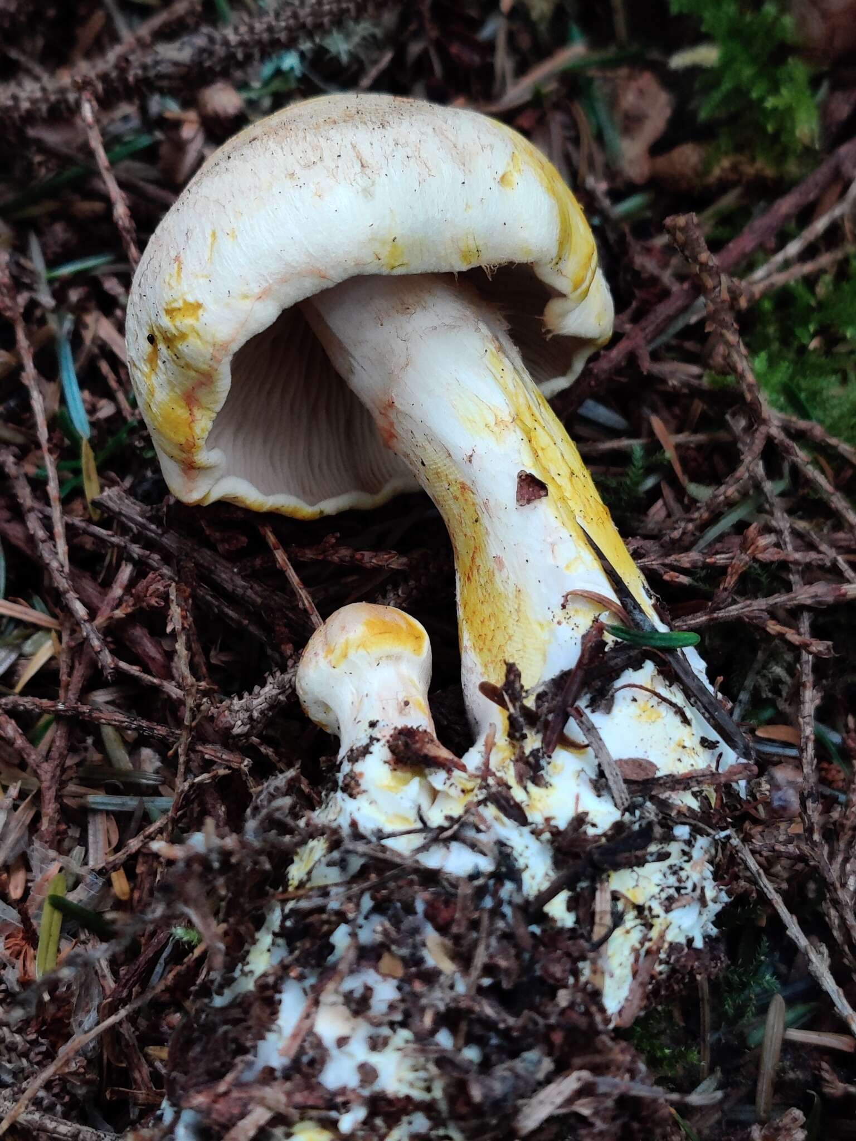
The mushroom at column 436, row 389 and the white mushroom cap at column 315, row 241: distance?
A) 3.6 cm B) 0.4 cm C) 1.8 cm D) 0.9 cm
A
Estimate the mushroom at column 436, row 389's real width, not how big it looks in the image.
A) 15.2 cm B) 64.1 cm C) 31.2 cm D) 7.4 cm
D
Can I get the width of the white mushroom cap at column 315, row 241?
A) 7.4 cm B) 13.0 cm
A
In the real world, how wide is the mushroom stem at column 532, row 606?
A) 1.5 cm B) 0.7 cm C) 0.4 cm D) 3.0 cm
D
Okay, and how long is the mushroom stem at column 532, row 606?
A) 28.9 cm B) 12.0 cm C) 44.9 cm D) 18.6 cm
B
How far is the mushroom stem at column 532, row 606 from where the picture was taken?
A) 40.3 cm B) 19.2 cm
B
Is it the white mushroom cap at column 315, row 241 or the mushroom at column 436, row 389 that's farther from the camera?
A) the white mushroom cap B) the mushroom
B
